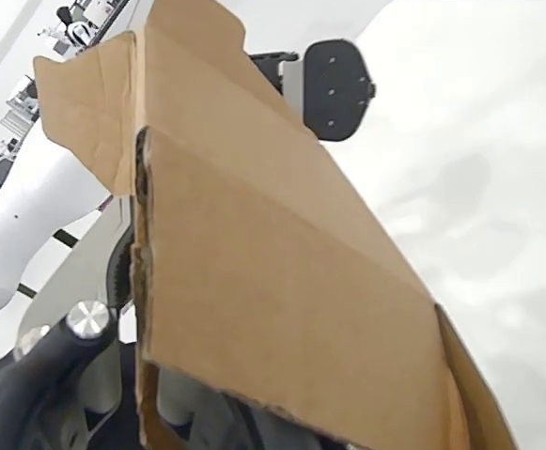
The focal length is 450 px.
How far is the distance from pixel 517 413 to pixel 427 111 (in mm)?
279

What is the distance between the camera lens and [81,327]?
7.6 centimetres

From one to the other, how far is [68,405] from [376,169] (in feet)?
1.431

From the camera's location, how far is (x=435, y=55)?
491 mm

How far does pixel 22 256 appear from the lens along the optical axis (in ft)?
1.493

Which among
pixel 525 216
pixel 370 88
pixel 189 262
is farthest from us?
pixel 525 216

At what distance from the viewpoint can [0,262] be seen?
17.47 inches

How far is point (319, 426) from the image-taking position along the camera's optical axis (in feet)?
0.241

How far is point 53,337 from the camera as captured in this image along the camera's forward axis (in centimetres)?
7.4

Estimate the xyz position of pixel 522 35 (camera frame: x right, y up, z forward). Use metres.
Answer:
(0.215, 0.166, 0.425)

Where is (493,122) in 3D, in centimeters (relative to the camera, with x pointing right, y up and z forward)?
(17.8, 8.5, 40.6)

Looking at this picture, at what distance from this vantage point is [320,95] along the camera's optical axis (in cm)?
27.9

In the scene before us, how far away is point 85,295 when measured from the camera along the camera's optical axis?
0.289 ft

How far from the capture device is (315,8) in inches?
89.87

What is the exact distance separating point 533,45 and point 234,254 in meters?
0.429

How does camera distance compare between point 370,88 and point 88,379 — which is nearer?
point 88,379

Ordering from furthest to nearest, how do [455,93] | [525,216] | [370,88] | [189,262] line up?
[455,93]
[525,216]
[370,88]
[189,262]

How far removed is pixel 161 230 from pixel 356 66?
8.90 inches

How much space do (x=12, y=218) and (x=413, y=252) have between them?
389 mm

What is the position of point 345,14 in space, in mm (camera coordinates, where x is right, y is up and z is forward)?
(322, 947, 2049)

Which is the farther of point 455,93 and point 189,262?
point 455,93

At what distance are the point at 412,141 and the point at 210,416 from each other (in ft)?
1.384

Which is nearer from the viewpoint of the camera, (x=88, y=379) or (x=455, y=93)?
(x=88, y=379)
